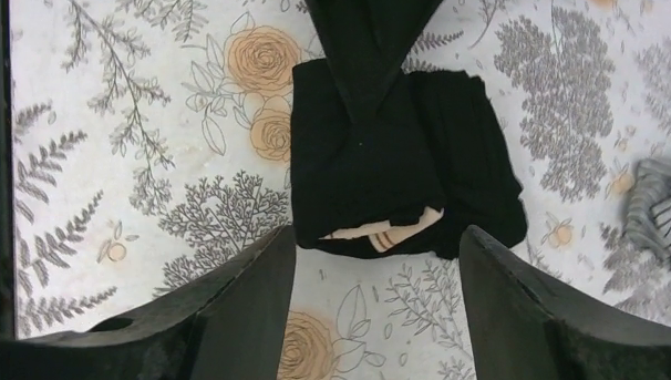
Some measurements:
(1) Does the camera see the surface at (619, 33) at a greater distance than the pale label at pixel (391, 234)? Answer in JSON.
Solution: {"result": true}
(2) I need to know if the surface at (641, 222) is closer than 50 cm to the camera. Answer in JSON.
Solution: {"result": true}
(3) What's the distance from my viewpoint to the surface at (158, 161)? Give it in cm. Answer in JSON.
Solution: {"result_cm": 23.1}
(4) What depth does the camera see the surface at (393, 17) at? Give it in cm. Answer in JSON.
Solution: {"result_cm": 19.6}
